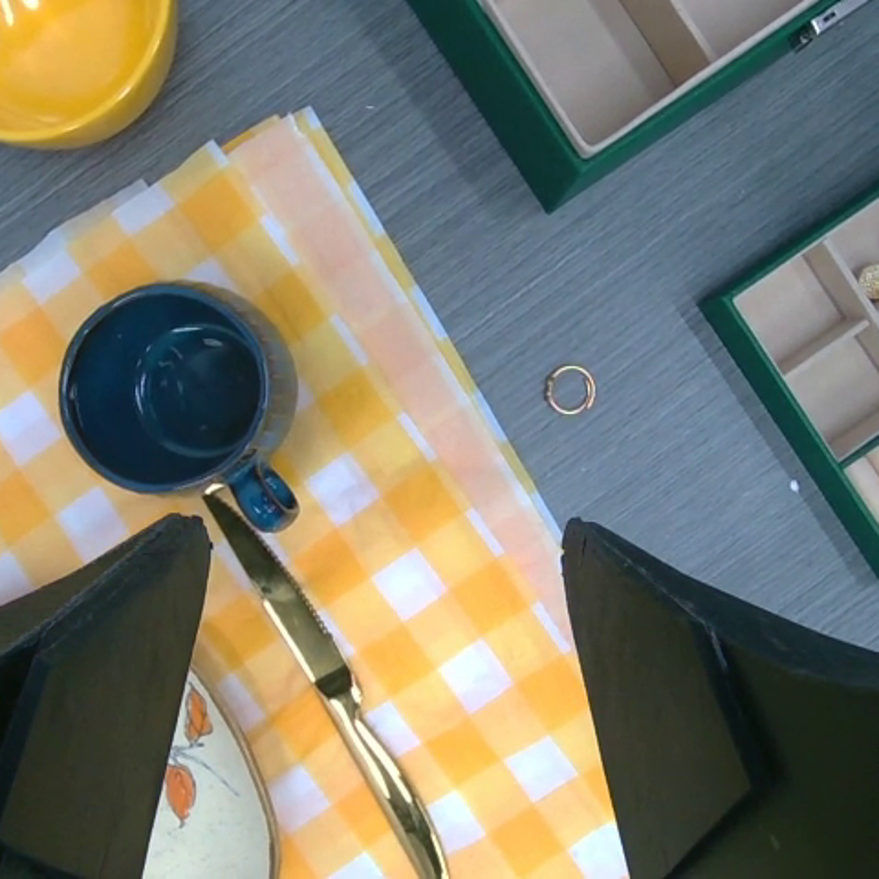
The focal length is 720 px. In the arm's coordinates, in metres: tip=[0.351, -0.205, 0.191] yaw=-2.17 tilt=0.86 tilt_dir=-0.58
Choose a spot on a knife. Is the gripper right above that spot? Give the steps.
Knife: at (290, 608)
Where the gripper would land: (395, 478)
Error right in the image: about -0.047 m
Error up in the image: about -0.059 m
Image right, in the arm's axes = (cos(yaw), sin(yaw)) = (cos(-2.17), sin(-2.17)) = (-0.564, -0.826)
Image up, in the arm's axes = (-sin(yaw), cos(yaw)) = (0.826, -0.564)
Move = error right * image right + error up * image up = -0.047 * (-0.564, -0.826) + (-0.059) * (0.826, -0.564) = (-0.022, 0.072) m
New position = tip + move = (0.351, -0.205) + (-0.022, 0.072) = (0.329, -0.133) m
Length of the move = sqrt((-0.022)^2 + 0.072^2) = 0.075 m
Lined up (within 0.02 m)? 0.075 >= 0.02, so no
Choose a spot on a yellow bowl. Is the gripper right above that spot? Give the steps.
Yellow bowl: at (50, 74)
Where the gripper would land: (395, 478)
Error right in the image: about -0.144 m
Error up in the image: about 0.170 m
Image right, in the arm's axes = (cos(yaw), sin(yaw)) = (cos(-2.17), sin(-2.17)) = (-0.564, -0.826)
Image up, in the arm's axes = (-sin(yaw), cos(yaw)) = (0.826, -0.564)
Move = error right * image right + error up * image up = -0.144 * (-0.564, -0.826) + 0.170 * (0.826, -0.564) = (0.222, 0.023) m
New position = tip + move = (0.351, -0.205) + (0.222, 0.023) = (0.573, -0.182) m
Length of the move = sqrt(0.222^2 + 0.023^2) = 0.223 m
Lined up (within 0.02 m)? 0.223 >= 0.02, so no
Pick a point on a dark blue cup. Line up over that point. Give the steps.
Dark blue cup: at (180, 376)
Where the gripper would land: (395, 478)
Error right in the image: about -0.094 m
Error up in the image: about 0.045 m
Image right, in the arm's axes = (cos(yaw), sin(yaw)) = (cos(-2.17), sin(-2.17)) = (-0.564, -0.826)
Image up, in the arm's axes = (-sin(yaw), cos(yaw)) = (0.826, -0.564)
Move = error right * image right + error up * image up = -0.094 * (-0.564, -0.826) + 0.045 * (0.826, -0.564) = (0.090, 0.052) m
New position = tip + move = (0.351, -0.205) + (0.090, 0.052) = (0.441, -0.153) m
Length of the move = sqrt(0.090^2 + 0.052^2) = 0.104 m
Lined up already (within 0.02 m)? 0.104 >= 0.02, so no
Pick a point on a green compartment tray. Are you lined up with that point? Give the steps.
Green compartment tray: at (867, 379)
Where the gripper would land: (395, 478)
Error right in the image: about 0.206 m
Error up in the image: about 0.043 m
Image right, in the arm's axes = (cos(yaw), sin(yaw)) = (cos(-2.17), sin(-2.17)) = (-0.564, -0.826)
Image up, in the arm's axes = (-sin(yaw), cos(yaw)) = (0.826, -0.564)
Move = error right * image right + error up * image up = 0.206 * (-0.564, -0.826) + 0.043 * (0.826, -0.564) = (-0.081, -0.194) m
New position = tip + move = (0.351, -0.205) + (-0.081, -0.194) = (0.270, -0.399) m
Length of the move = sqrt((-0.081)^2 + (-0.194)^2) = 0.210 m
Lined up (within 0.02 m)? 0.210 >= 0.02, so no
